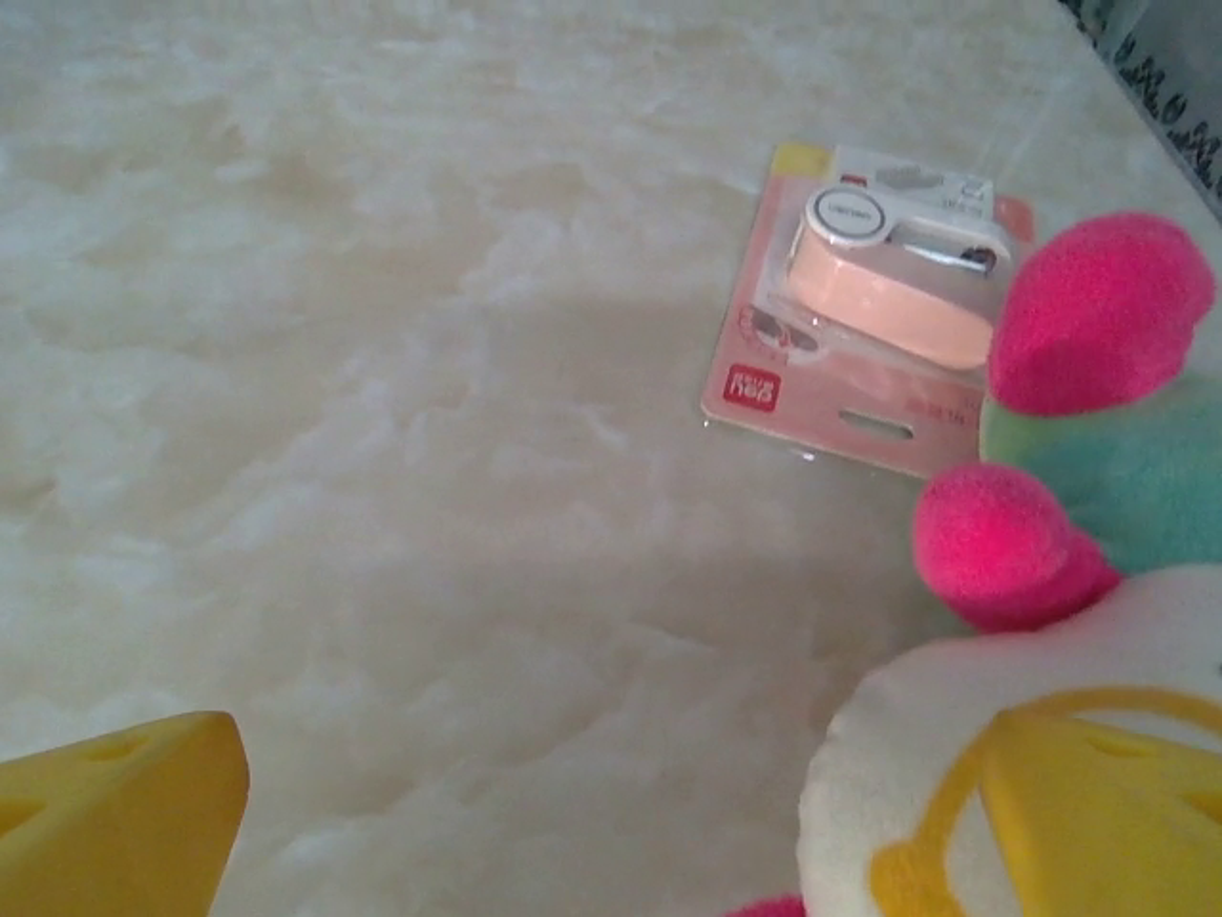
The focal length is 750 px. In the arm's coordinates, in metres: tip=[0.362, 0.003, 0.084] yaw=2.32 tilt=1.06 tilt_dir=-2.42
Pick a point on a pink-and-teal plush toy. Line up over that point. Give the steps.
Pink-and-teal plush toy: at (1106, 497)
Spot straight below the gripper: (595, 843)
Gap right in the picture ≈ 0.096 m
Gap up in the picture ≈ 0.052 m
Picture right, in the arm's axes = (cos(yaw), sin(yaw)) = (cos(2.32), sin(2.32)) = (-0.681, 0.732)
Picture up, in the arm's axes = (-sin(yaw), cos(yaw)) = (-0.732, -0.681)
Move = gap right × picture right + gap up × picture up = 0.096 × (-0.681, 0.732) + 0.052 × (-0.732, -0.681) = (-0.103, 0.035) m
Goal = tip + move = (0.362, 0.003) + (-0.103, 0.035) = (0.259, 0.038) m
Length of the move = √((-0.103)² + 0.035²) = 0.109 m
Lined up already (within 0.02 m)? 0.109 ≥ 0.02, so no
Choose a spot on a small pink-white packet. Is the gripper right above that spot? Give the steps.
Small pink-white packet: at (869, 306)
Spot straight below the gripper: (595, 843)
Gap right in the picture ≈ 0.079 m
Gap up in the picture ≈ 0.139 m
Picture right, in the arm's axes = (cos(yaw), sin(yaw)) = (cos(2.32), sin(2.32)) = (-0.681, 0.732)
Picture up, in the arm's axes = (-sin(yaw), cos(yaw)) = (-0.732, -0.681)
Move = gap right × picture right + gap up × picture up = 0.079 × (-0.681, 0.732) + 0.139 × (-0.732, -0.681) = (-0.156, -0.037) m
Goal = tip + move = (0.362, 0.003) + (-0.156, -0.037) = (0.206, -0.034) m
Length of the move = √((-0.156)² + (-0.037)²) = 0.160 m
Lined up (within 0.02 m)? 0.160 ≥ 0.02, so no
